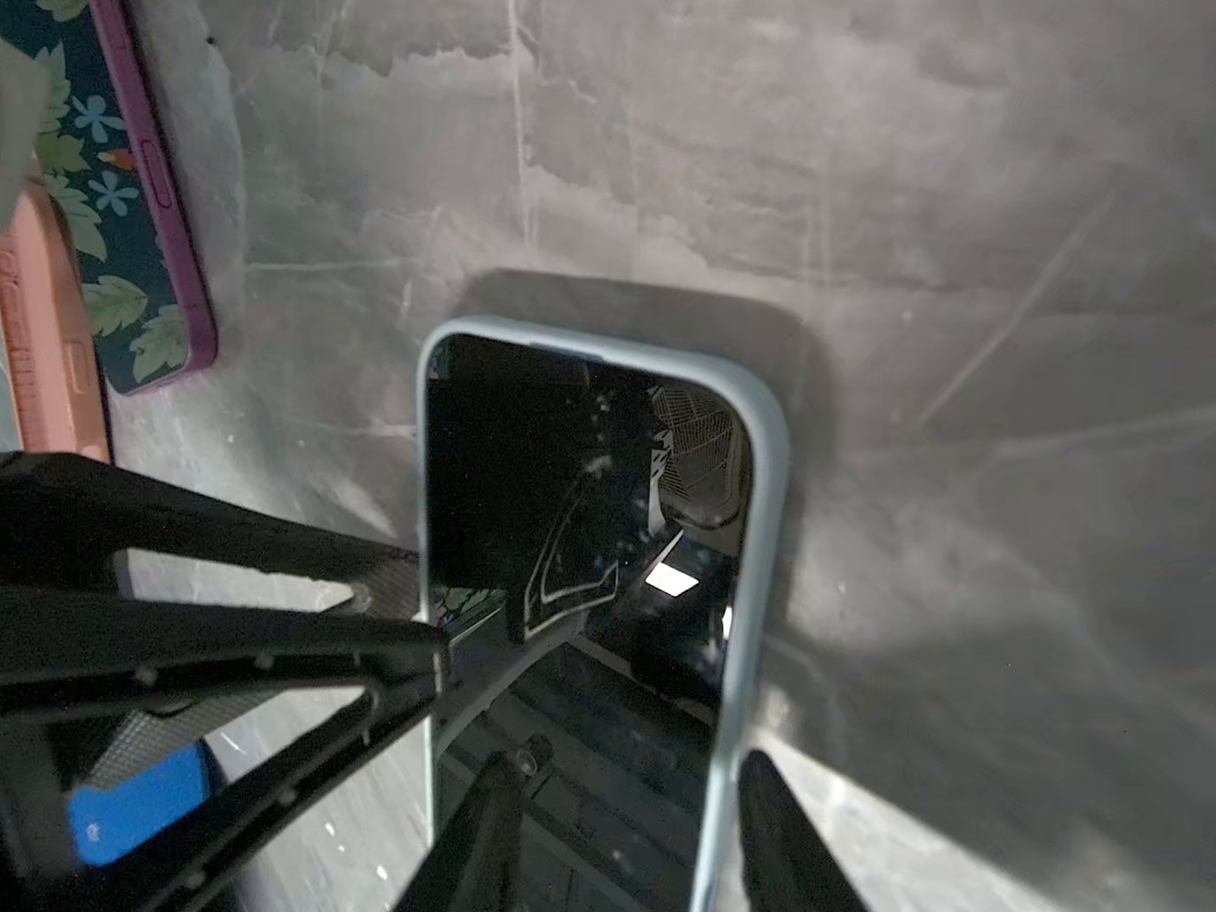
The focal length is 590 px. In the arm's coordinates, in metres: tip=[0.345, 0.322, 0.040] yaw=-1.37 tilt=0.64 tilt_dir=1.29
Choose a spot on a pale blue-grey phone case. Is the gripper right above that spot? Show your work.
Pale blue-grey phone case: at (765, 501)
Spot straight below the gripper: (666, 721)
Gap right in the image ≈ 0.017 m
Gap up in the image ≈ 0.042 m
Image right, in the arm's axes = (cos(yaw), sin(yaw)) = (cos(-1.37), sin(-1.37)) = (0.199, -0.980)
Image up, in the arm's axes = (-sin(yaw), cos(yaw)) = (0.980, 0.199)
Move = gap right · image right + gap up · image up = 0.017 · (0.199, -0.980) + 0.042 · (0.980, 0.199) = (0.045, -0.008) m
Goal = tip + move = (0.345, 0.322) + (0.045, -0.008) = (0.390, 0.314) m
Length of the move = √(0.045² + (-0.008)²) = 0.046 m
Lined up (within 0.02 m)? 0.046 ≥ 0.02, so no
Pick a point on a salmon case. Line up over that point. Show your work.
Salmon case: at (48, 348)
Spot straight below the gripper: (666, 721)
Gap right in the image ≈ -0.258 m
Gap up in the image ≈ 0.061 m
Image right, in the arm's axes = (cos(yaw), sin(yaw)) = (cos(-1.37), sin(-1.37)) = (0.199, -0.980)
Image up, in the arm's axes = (-sin(yaw), cos(yaw)) = (0.980, 0.199)
Move = gap right · image right + gap up · image up = -0.258 · (0.199, -0.980) + 0.061 · (0.980, 0.199) = (0.008, 0.265) m
Goal = tip + move = (0.345, 0.322) + (0.008, 0.265) = (0.353, 0.587) m
Length of the move = √(0.008² + 0.265²) = 0.265 m
Lined up to begin with (within 0.02 m)? 0.265 ≥ 0.02, so no
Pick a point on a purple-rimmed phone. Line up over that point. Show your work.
Purple-rimmed phone: at (152, 165)
Spot straight below the gripper: (666, 721)
Gap right in the image ≈ -0.164 m
Gap up in the image ≈ 0.111 m
Image right, in the arm's axes = (cos(yaw), sin(yaw)) = (cos(-1.37), sin(-1.37)) = (0.199, -0.980)
Image up, in the arm's axes = (-sin(yaw), cos(yaw)) = (0.980, 0.199)
Move = gap right · image right + gap up · image up = -0.164 · (0.199, -0.980) + 0.111 · (0.980, 0.199) = (0.076, 0.183) m
Goal = tip + move = (0.345, 0.322) + (0.076, 0.183) = (0.421, 0.505) m
Length of the move = √(0.076² + 0.183²) = 0.198 m
Lined up to begin with (within 0.02 m)? 0.198 ≥ 0.02, so no
